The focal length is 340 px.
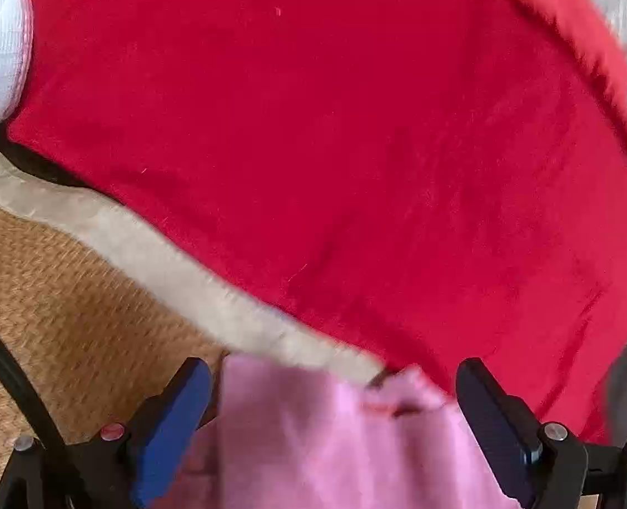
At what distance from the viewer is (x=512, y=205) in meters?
0.331

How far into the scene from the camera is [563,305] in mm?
369

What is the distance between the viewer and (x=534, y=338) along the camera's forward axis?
36.0 cm

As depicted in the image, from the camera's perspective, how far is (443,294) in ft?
1.050

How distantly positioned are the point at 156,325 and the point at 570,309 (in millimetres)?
496

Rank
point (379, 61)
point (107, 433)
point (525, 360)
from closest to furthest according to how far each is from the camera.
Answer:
point (107, 433) → point (379, 61) → point (525, 360)

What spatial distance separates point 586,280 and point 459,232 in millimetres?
257

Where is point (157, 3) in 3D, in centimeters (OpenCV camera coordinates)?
(-14.5, -22.9, 22.1)

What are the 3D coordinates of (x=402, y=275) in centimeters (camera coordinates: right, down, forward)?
(8.3, 2.0, 30.9)

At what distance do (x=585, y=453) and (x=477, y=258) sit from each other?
30.0 centimetres

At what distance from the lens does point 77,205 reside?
0.193 metres

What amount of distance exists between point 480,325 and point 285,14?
37.4 cm

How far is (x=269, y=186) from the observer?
10.63 inches

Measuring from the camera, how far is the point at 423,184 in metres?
0.310

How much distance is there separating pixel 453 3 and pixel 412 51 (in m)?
0.112

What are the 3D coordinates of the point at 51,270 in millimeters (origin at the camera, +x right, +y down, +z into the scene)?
(-158, 8, 160)

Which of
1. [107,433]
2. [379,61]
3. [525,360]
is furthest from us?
[525,360]

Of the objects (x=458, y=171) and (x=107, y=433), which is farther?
(x=458, y=171)

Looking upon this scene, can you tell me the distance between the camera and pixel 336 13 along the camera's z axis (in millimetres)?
266

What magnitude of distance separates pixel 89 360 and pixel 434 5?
1.465 feet

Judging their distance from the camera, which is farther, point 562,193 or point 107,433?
point 562,193

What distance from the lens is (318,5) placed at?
10.29 inches

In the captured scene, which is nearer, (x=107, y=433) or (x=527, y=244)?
(x=107, y=433)
